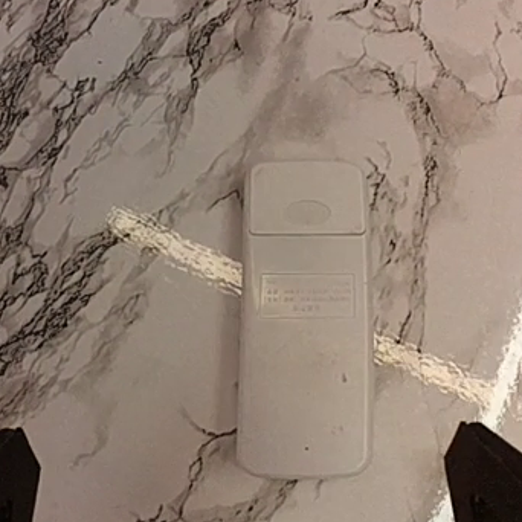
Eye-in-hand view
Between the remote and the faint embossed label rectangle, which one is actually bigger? the remote
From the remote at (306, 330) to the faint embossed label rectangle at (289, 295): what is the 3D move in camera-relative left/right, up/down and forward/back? left 0.6 cm / up 1.3 cm / forward 0.5 cm
